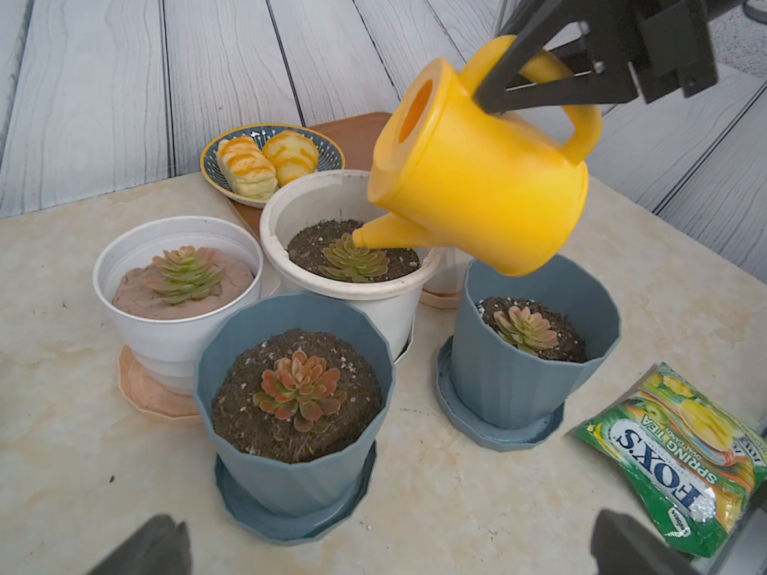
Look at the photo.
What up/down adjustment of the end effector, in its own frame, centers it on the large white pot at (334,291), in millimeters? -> Down: 68 mm
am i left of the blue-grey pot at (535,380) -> Yes
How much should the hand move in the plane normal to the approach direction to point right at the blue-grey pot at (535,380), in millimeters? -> Right: 124 mm, then down: 131 mm
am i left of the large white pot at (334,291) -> No
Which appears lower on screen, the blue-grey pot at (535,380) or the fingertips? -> The fingertips
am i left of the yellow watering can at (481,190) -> Yes
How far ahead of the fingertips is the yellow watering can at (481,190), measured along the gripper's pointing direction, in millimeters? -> 189 mm
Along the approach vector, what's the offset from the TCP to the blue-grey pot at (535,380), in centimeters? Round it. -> 21 cm
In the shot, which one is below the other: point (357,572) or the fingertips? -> Point (357,572)
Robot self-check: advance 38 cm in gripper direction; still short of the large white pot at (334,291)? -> No
